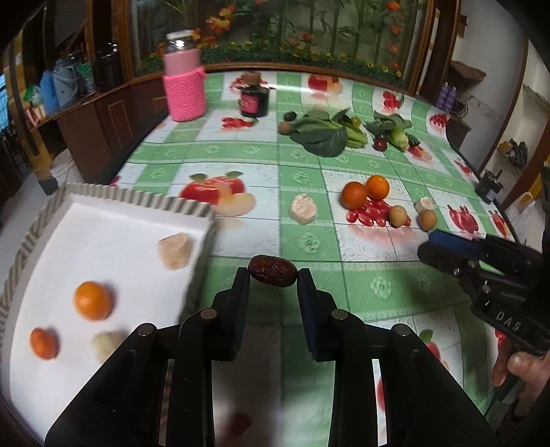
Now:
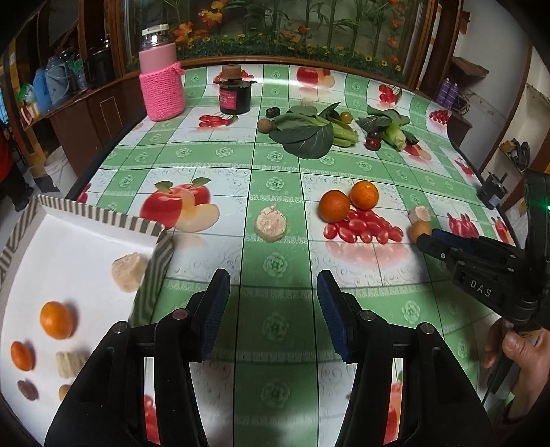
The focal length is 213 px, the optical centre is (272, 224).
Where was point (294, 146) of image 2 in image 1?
[313, 147]
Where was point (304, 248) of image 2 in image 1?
[331, 229]
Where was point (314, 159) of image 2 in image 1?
[331, 158]
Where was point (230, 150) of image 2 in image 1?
[257, 148]
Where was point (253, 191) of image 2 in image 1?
[283, 183]
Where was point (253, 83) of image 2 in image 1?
[271, 89]
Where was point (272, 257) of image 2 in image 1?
[306, 237]
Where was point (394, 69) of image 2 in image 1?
[395, 75]
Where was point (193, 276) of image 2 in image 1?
[237, 254]
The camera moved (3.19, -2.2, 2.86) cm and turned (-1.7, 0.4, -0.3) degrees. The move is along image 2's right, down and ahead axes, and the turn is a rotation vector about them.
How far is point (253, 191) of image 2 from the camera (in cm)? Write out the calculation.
In image 1: (283, 183)
Lens distortion: small
Without the rotation = (283, 183) rotated by (1.7, -0.4, 0.3) degrees = (282, 176)
Parallax in x = 282 - 253 = 29 px
Pixels from centre = 282 - 272 = 10 px
Depth = (focal length · move right - pixels from centre · move ahead) / parallax = (213 · 3.19 - 10 · 2.86) / 29 = (679.47 - 28.6) / 29 = 650.87 / 29 = 22.4 cm
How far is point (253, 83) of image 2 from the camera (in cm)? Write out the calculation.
In image 1: (271, 89)
Lens distortion: too large to triangulate
Depth ≈ 41.1 cm
